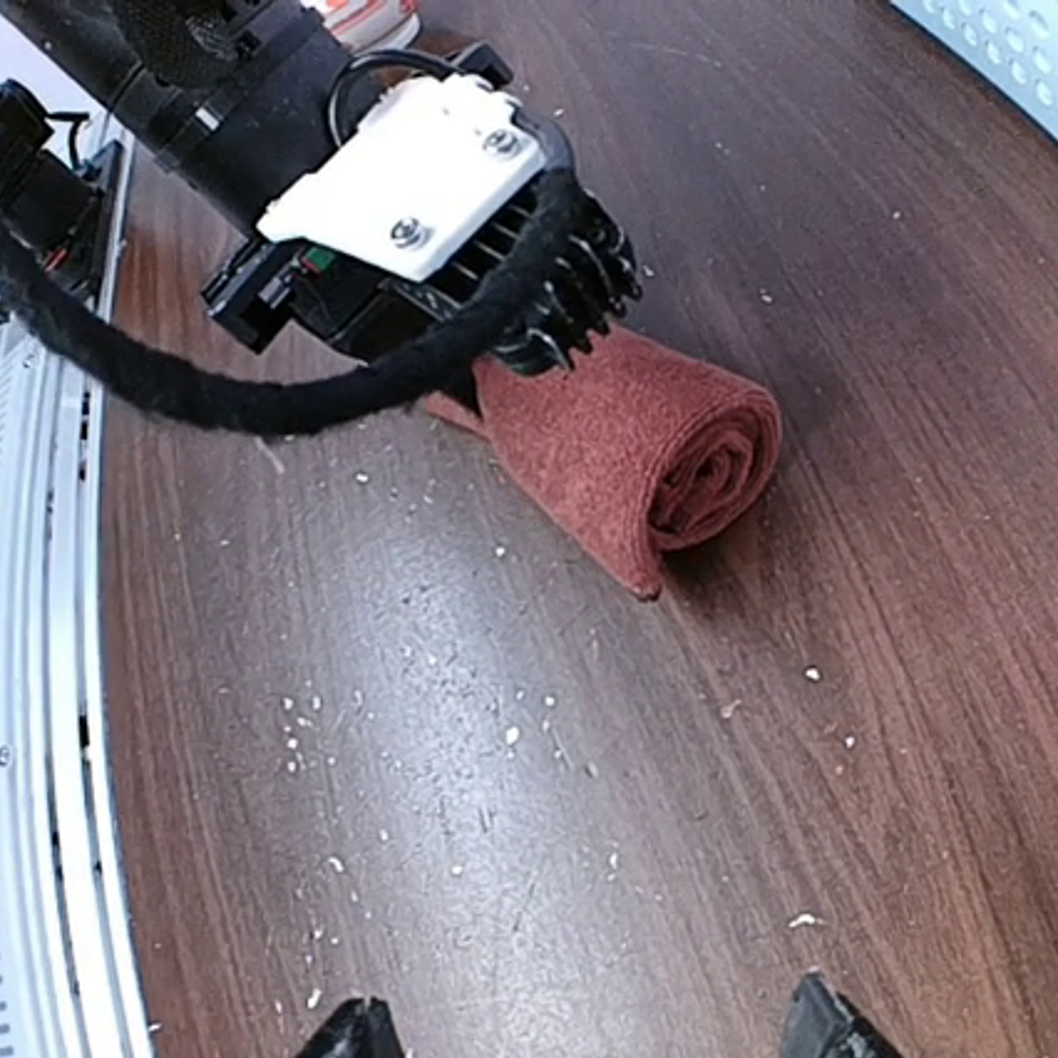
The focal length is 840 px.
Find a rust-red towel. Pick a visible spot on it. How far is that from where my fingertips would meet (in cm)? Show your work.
Where the fingertips would meet: at (592, 1042), depth ≈ 9.2 cm
Rust-red towel: at (646, 448), depth ≈ 20.6 cm
Ahead = object depth - fingertip depth = 20.6 - 9.2 = 11.4 cm
Right of the fingertips ≈ 1.5 cm
Down from the fingertips ≈ -9.0 cm
Distance = sqrt(ahead^2 + right^2 + down^2) = sqrt(11.4^2 + 1.5^2 + (-9.0)^2) = 14.6 cm
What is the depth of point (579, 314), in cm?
15.1
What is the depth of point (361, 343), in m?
0.21
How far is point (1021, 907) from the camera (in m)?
0.18
